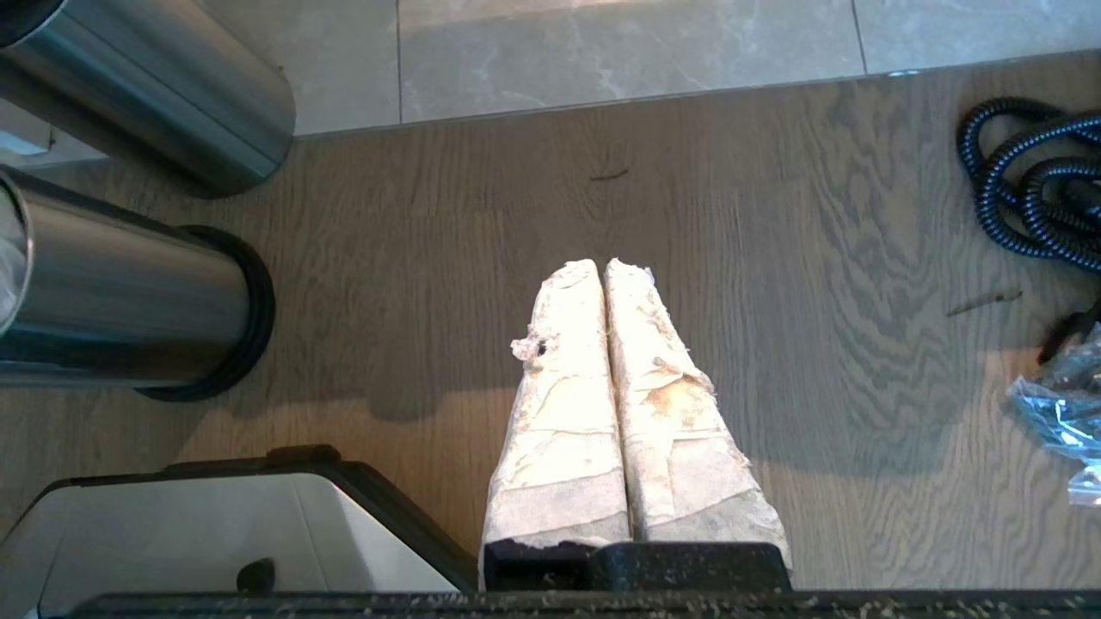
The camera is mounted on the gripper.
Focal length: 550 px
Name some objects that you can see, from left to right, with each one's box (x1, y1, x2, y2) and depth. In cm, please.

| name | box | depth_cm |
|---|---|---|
| stainless steel trash can | [0, 167, 275, 401] | 50.1 |
| stainless steel trash can | [0, 0, 295, 197] | 55.3 |
| white and black bin | [0, 445, 477, 619] | 42.5 |
| black coiled cable | [956, 97, 1101, 273] | 64.8 |

